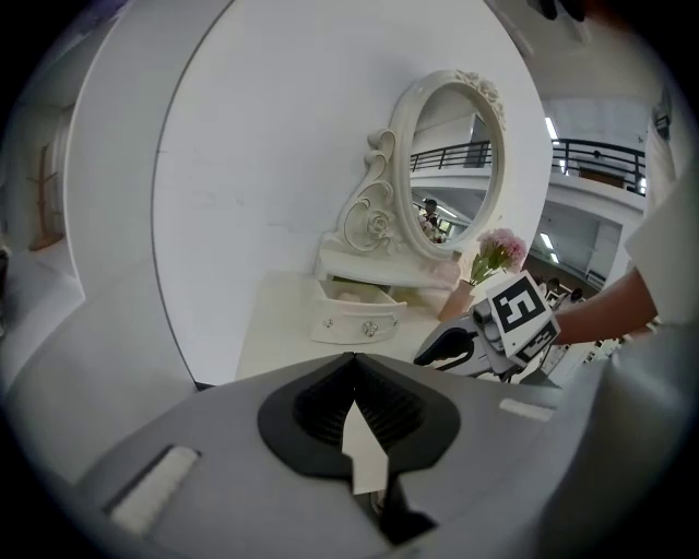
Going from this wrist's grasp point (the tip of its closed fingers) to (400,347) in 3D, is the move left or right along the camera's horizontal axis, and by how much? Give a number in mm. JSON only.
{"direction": "right", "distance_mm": 82}

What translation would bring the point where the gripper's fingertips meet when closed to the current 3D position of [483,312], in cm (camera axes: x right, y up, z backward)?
(15.7, 0.7, -6.6)

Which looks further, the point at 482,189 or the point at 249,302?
the point at 482,189

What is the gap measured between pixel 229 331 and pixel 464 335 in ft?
2.069

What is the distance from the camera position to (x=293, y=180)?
34.7cm

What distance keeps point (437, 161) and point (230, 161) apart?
5.132 m

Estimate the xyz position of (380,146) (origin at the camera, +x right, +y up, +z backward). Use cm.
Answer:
(6.5, 31.4, -33.5)

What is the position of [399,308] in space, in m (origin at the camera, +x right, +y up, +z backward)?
(0.083, -0.058, -0.290)

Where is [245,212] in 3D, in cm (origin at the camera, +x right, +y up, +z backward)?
(-26.2, 15.5, -34.2)

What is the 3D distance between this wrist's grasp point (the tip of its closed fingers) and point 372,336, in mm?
174

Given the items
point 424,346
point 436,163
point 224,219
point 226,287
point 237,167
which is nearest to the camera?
point 424,346

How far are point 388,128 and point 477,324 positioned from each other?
0.485 metres

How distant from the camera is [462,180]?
123.95 inches

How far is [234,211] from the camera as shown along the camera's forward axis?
0.332 metres

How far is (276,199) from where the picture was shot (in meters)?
0.354

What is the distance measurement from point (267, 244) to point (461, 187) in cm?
442.9

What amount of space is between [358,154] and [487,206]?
569 mm

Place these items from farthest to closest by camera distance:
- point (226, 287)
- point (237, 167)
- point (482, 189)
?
point (482, 189), point (226, 287), point (237, 167)

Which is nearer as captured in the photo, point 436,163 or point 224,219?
point 224,219

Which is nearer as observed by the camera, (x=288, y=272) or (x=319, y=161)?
(x=319, y=161)

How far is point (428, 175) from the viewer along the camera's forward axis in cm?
373.2

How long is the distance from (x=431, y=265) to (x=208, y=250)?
2.240 ft

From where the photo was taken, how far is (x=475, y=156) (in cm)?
308.4

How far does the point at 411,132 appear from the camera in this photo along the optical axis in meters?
0.319

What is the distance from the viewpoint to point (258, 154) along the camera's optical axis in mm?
295

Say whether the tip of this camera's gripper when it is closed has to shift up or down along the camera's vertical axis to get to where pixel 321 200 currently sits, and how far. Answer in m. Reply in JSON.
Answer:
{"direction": "up", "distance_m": 0.244}

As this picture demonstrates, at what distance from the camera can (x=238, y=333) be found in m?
0.469
